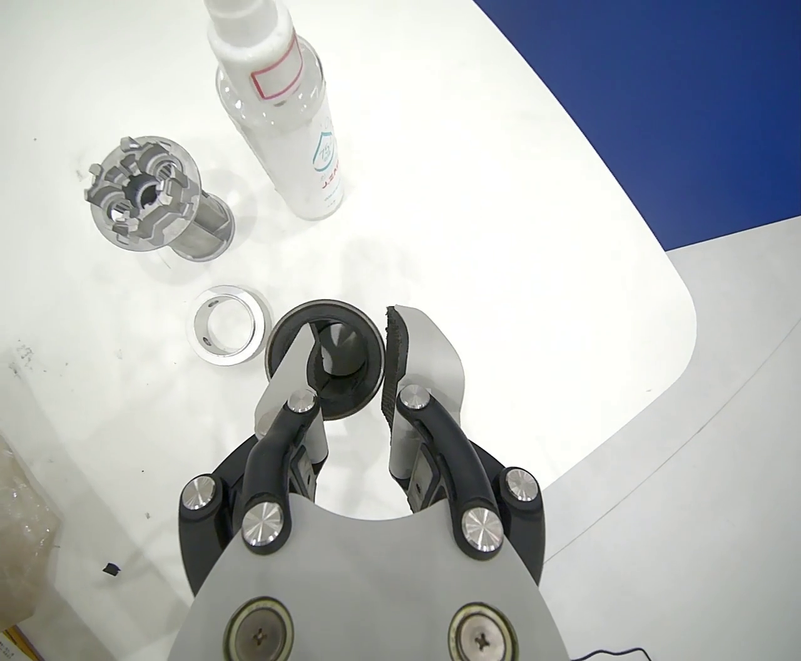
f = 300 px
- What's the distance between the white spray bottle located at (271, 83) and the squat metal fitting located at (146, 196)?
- 100 mm
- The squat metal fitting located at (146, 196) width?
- 54 mm
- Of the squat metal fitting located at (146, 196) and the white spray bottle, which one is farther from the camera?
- the squat metal fitting
